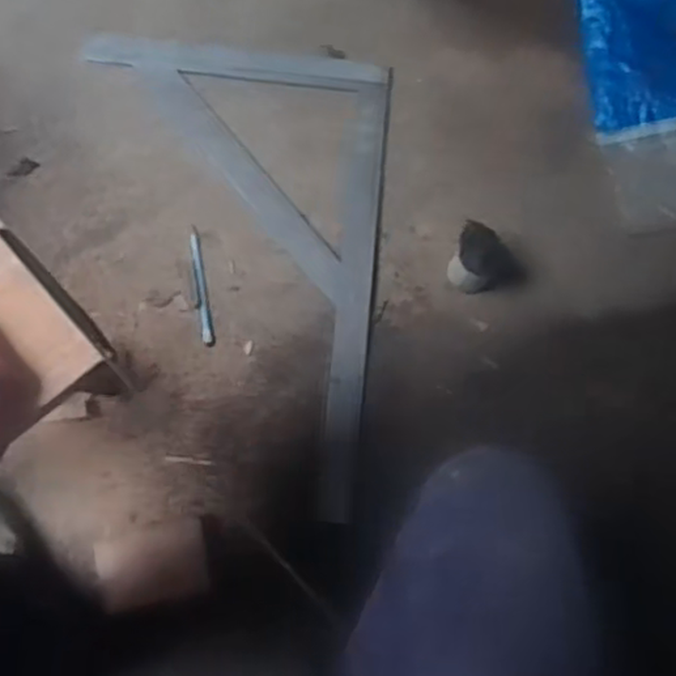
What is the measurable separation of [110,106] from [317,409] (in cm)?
47.7

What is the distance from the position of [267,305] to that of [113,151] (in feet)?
0.937

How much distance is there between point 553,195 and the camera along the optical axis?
41.70 inches

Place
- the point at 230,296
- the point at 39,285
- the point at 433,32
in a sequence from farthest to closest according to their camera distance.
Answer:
the point at 433,32 > the point at 230,296 > the point at 39,285

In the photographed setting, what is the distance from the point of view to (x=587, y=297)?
1.043 m

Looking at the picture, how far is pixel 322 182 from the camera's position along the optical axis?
3.338ft

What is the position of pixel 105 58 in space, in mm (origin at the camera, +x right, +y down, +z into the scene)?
(-302, -363, 1008)

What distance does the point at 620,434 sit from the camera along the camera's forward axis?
990 mm

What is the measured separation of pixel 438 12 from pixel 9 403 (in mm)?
878

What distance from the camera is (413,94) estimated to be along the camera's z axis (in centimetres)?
109.9

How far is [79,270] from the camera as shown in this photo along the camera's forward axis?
0.947 metres

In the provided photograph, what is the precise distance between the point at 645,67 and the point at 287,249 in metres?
0.543

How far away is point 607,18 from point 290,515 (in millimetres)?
778

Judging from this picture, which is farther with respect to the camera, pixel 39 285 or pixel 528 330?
pixel 528 330

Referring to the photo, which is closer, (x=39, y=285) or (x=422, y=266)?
(x=39, y=285)

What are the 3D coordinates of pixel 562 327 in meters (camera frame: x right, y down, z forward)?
(0.303, -0.014, 1.047)

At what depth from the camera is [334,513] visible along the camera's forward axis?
37.11 inches

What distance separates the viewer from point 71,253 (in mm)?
952

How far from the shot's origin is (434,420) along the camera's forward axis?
95.8 cm

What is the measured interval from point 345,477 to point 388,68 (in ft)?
1.782

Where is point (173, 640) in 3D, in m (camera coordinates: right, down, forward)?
(-0.187, 0.344, 0.869)

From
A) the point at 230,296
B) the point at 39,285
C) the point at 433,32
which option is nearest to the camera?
the point at 39,285
